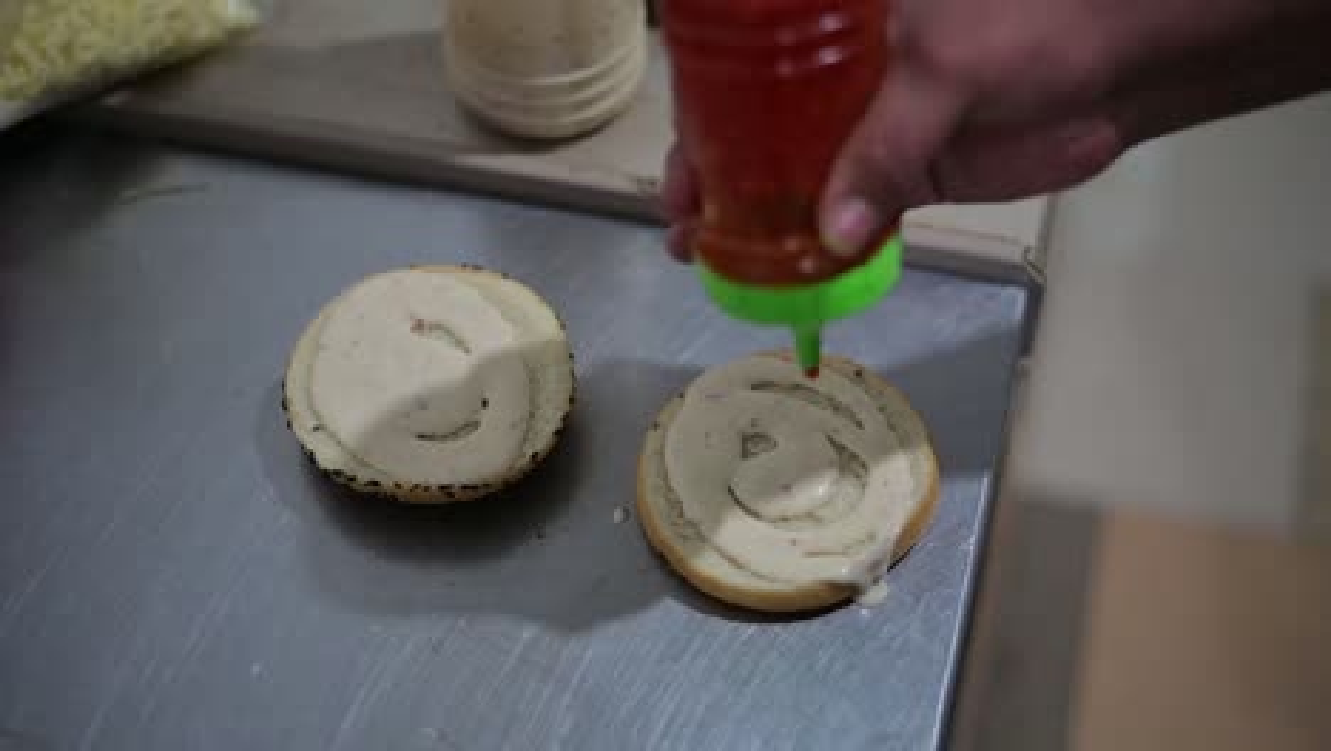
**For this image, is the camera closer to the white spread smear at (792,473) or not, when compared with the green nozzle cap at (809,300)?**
No.

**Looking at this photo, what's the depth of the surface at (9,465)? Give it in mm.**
811mm from the camera.

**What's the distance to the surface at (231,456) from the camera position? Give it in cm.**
I'd estimate 81cm.

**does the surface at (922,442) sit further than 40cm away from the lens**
Yes.

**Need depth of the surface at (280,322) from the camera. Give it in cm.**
86cm or so.

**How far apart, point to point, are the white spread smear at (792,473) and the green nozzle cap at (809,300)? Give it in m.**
It comes to 0.15m.

